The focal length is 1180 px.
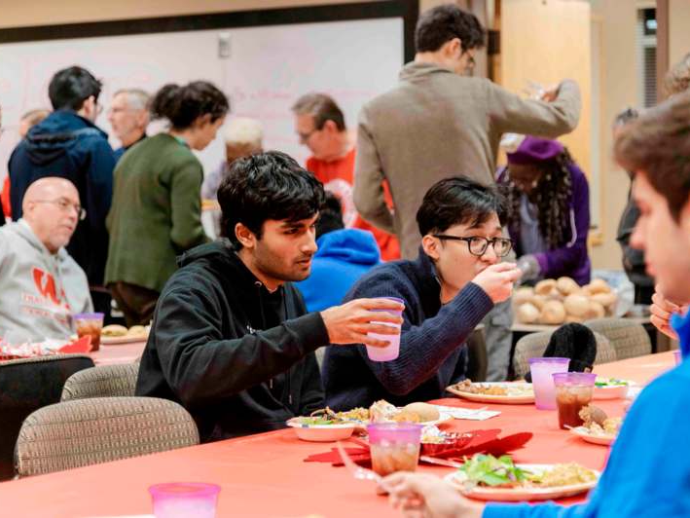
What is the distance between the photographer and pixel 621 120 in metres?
5.07

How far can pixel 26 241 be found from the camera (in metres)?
4.53

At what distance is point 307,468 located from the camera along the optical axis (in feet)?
6.56

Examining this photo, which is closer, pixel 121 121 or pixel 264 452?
pixel 264 452

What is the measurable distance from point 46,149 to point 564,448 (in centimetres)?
400

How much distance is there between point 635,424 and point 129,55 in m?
6.94

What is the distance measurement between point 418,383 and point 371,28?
4.43m

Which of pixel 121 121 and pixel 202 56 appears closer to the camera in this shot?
pixel 121 121

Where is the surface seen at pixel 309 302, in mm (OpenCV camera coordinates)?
(-122, 151, 4109)

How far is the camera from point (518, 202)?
5429mm

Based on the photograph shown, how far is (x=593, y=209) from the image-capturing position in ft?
27.8

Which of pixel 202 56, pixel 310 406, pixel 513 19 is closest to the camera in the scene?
pixel 310 406

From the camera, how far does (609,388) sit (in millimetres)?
2791

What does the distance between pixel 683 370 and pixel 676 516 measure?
124mm

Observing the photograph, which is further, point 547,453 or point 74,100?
point 74,100

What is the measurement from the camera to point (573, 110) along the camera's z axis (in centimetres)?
453

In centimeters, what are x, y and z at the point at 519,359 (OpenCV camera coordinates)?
(50, 29, 341)

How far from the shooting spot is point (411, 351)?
2721mm

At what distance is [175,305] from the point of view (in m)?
2.51

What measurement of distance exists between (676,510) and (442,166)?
3.37 m

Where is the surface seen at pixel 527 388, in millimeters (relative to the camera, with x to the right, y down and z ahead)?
(447, 315, 2875)

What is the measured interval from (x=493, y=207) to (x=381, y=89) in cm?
396

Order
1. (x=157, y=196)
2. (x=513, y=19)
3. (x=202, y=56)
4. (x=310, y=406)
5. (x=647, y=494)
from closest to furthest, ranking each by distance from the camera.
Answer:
(x=647, y=494) → (x=310, y=406) → (x=157, y=196) → (x=513, y=19) → (x=202, y=56)
